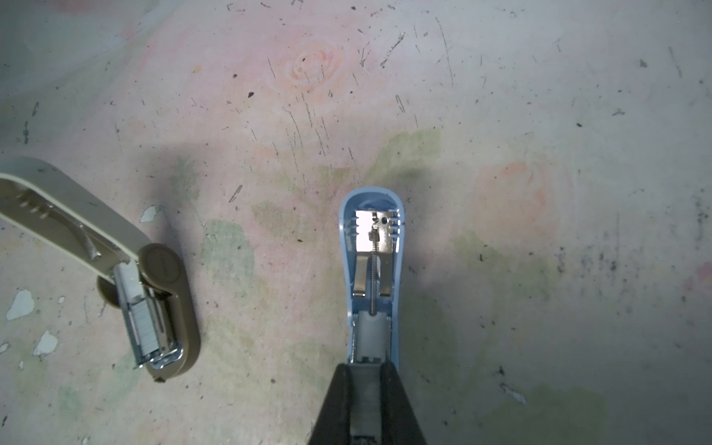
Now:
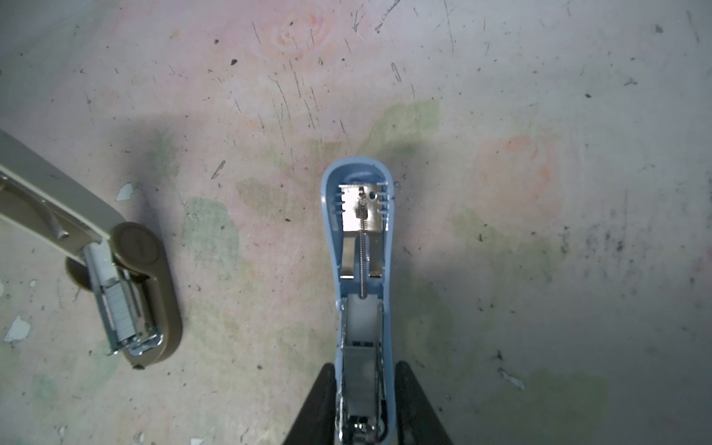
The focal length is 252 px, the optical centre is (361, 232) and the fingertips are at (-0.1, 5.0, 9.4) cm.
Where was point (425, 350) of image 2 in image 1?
[431, 365]
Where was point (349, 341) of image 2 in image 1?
[359, 356]
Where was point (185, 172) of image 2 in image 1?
[205, 195]
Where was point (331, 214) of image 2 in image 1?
[347, 237]
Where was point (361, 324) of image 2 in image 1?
[370, 340]
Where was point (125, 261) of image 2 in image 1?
[151, 280]
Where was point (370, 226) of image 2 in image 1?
[381, 248]
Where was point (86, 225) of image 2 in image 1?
[117, 246]
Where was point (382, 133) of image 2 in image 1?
[387, 159]
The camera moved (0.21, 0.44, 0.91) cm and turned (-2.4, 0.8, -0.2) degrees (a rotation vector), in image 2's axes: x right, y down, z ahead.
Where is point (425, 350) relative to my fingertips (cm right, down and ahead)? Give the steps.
In image 1: (431, 365)
Lens distortion: small
With the camera's turn undone = (431, 365) rotated by (2.4, -0.8, 0.2) degrees = (425, 352)
Shift in y = 352 - 350 = 2 px, too small to triangulate
Depth by eye ≈ 11.5 cm
Right of the camera ≈ 2.9 cm
Down from the camera ≈ 5.0 cm
Offset = (right, down, depth) - fingertips = (2.9, 5.0, 11.5) - (-0.1, 5.0, 9.4) = (3.0, 0.0, 2.1) cm
If I closed now, would that point be between the fingertips? no
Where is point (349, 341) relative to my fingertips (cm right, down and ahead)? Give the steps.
In image 1: (359, 356)
Lens distortion: small
With the camera's turn undone = (359, 356) rotated by (2.4, -0.8, 0.2) degrees = (355, 343)
Shift in x = 355 - 349 = 6 px, too small to triangulate
Depth by eye ≈ 10.5 cm
Right of the camera ≈ -0.5 cm
Down from the camera ≈ 4.2 cm
Offset = (right, down, depth) - fingertips = (-0.5, 4.2, 10.5) - (-0.1, 5.0, 9.4) = (-0.4, -0.8, 1.1) cm
If I closed now, would that point be between the fingertips? maybe
